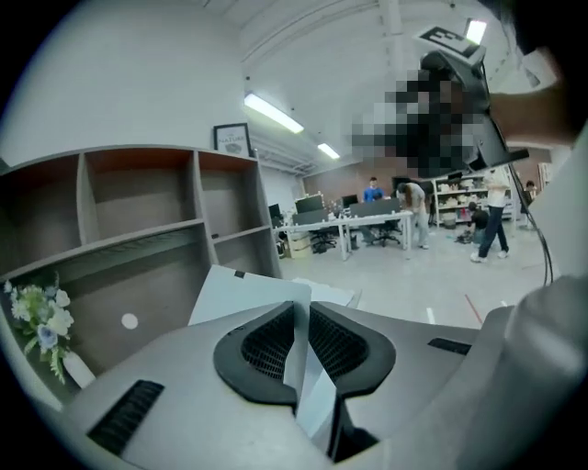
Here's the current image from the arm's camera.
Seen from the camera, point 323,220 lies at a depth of 2.645 metres.
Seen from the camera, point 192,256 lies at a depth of 0.409 metres.
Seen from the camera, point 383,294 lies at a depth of 1.345 metres.
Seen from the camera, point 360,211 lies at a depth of 2.209 metres.
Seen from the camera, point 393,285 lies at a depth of 1.438 metres.
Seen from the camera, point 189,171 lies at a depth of 0.345 metres.
